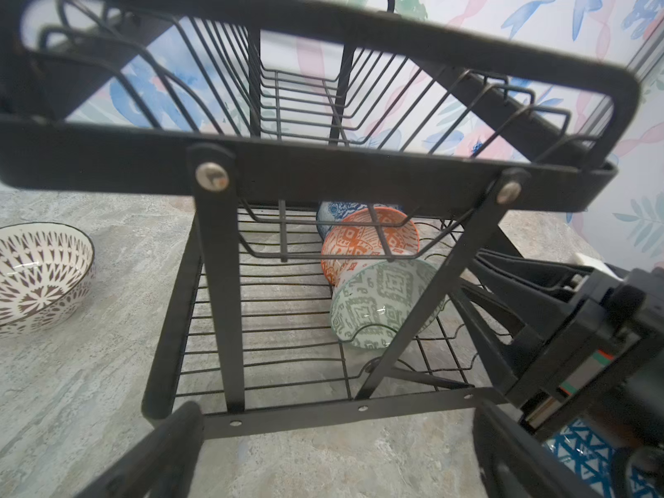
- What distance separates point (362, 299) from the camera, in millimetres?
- Estimated at 325mm.
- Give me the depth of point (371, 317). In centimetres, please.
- Somewhere near 33cm.
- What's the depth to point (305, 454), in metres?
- Approximately 0.24m.
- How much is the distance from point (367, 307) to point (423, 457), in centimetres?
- They're about 15cm apart.
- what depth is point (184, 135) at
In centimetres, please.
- 7cm, roughly.
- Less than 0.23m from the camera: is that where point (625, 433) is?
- yep
